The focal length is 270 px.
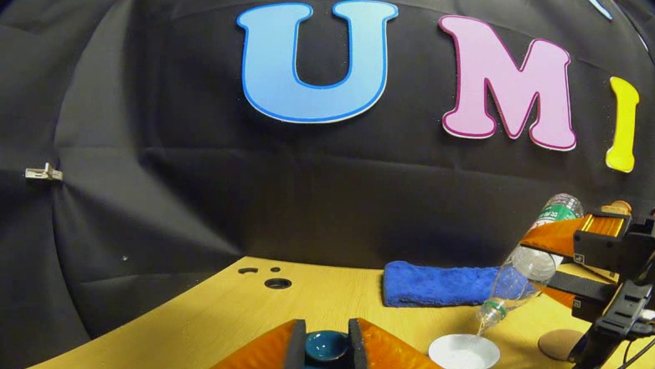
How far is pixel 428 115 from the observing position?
454 mm

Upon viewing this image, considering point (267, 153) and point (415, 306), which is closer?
point (415, 306)

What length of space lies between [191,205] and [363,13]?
60.2 centimetres

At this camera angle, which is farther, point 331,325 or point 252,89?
point 252,89

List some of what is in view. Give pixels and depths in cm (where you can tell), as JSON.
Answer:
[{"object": "water bottle", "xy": [522, 268]}, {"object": "teacup lid", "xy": [326, 348], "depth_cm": 11.1}, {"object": "desk", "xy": [219, 314], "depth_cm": 34.2}]

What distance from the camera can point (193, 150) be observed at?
510 mm

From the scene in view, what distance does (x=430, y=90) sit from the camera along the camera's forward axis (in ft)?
1.457

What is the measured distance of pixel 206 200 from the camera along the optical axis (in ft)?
1.817

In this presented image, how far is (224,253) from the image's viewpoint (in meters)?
0.611

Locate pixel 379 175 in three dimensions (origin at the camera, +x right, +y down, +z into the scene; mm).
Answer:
(97, -19, 492)

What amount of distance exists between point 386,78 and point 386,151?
15.6 cm

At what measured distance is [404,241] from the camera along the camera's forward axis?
0.530m

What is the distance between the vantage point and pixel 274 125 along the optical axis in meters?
0.483

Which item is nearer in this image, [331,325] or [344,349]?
[344,349]

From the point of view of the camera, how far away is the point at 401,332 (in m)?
0.319

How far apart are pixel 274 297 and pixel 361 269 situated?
0.232 metres

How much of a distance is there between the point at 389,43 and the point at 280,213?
0.454 metres

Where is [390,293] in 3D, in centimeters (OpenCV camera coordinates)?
(11.3, 21.7, 42.1)
